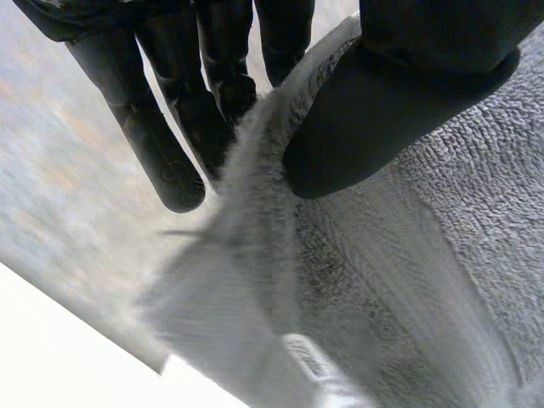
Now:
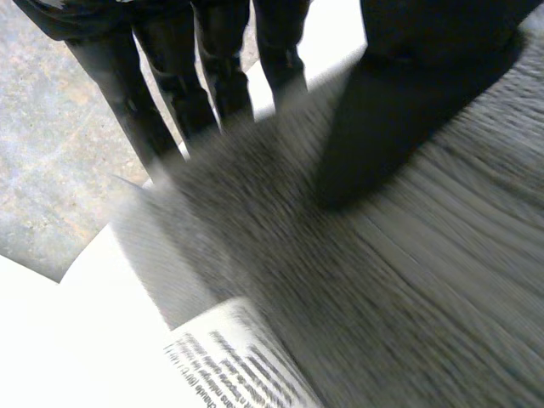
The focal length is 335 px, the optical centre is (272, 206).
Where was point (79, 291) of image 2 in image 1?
[187, 386]
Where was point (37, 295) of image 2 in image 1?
[149, 383]
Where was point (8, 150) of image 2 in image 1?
[145, 279]
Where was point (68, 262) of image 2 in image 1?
[165, 356]
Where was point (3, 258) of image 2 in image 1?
[126, 353]
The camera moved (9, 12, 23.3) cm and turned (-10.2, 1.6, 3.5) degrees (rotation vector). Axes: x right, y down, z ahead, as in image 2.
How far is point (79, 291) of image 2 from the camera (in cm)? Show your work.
Same point in image 1: (187, 386)
Lens distortion: small
Corrected for the turn = (187, 386) rotated by (10.2, -1.6, -3.5) degrees = (192, 321)
Shift in x = 192 - 79 = 113 px
Pixels from centre = 192 - 272 = -80 px
Depth = (focal length * move right - pixels from centre * move ahead) / shift = (335 * 9 - (-80) * 23.3) / 113 = (3015 - (-1864)) / 113 = 4879 / 113 = 43.2 cm
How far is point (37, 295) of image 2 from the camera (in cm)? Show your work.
Same point in image 1: (149, 383)
Lens distortion: small
Corrected for the turn = (149, 383) rotated by (10.2, -1.6, -3.5) degrees = (157, 321)
Shift in x = 157 - 37 = 120 px
Pixels from centre = 157 - 272 = -115 px
Depth = (focal length * move right - pixels from centre * move ahead) / shift = (335 * 9 - (-115) * 23.3) / 120 = (3015 - (-2679.5)) / 120 = 5694.5 / 120 = 47.5 cm
